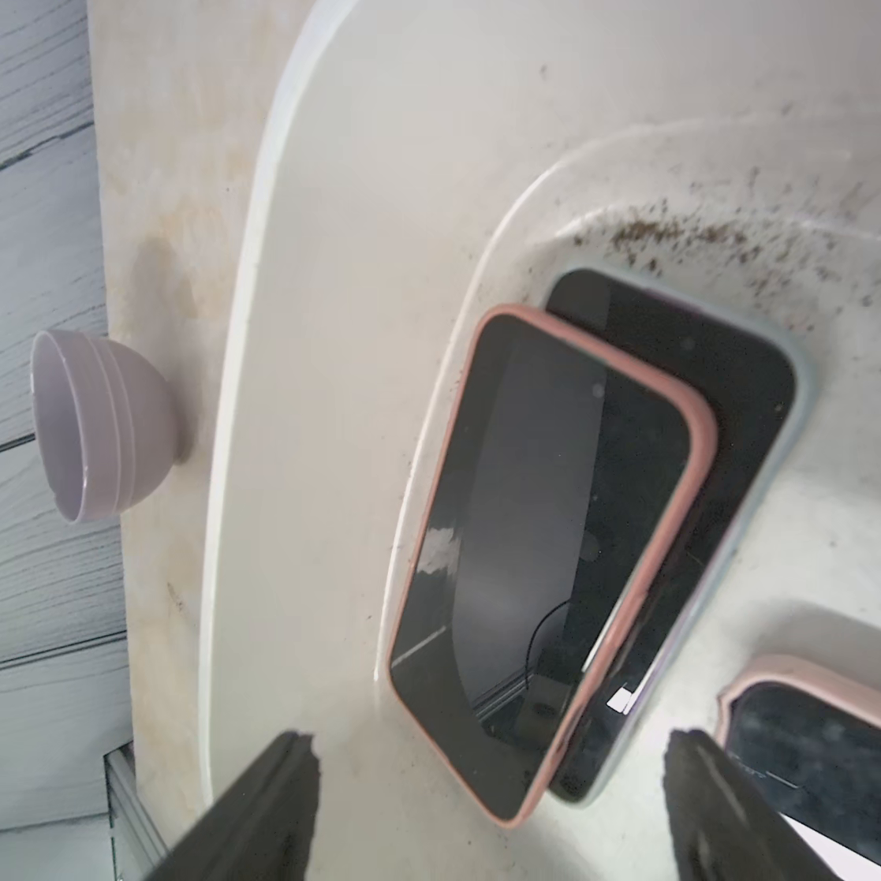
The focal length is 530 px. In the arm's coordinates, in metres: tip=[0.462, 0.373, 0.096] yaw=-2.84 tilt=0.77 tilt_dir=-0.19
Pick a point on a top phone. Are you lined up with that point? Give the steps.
Top phone: at (579, 438)
Going straight down, the gripper lands at: (644, 612)
Gap right in the image ~ -0.020 m
Gap up in the image ~ 0.042 m
Image right, in the arm's axes = (cos(yaw), sin(yaw)) = (cos(-2.84), sin(-2.84)) = (-0.955, -0.297)
Image up, in the arm's axes = (-sin(yaw), cos(yaw)) = (0.297, -0.955)
Move = gap right * image right + gap up * image up = -0.020 * (-0.955, -0.297) + 0.042 * (0.297, -0.955) = (0.032, -0.034) m
Goal = tip + move = (0.462, 0.373) + (0.032, -0.034) = (0.494, 0.339) m
Distance to move = sqrt(0.032**2 + (-0.034)**2) = 0.047 m
Lined up (within 0.02 m)? 0.047 >= 0.02, so no
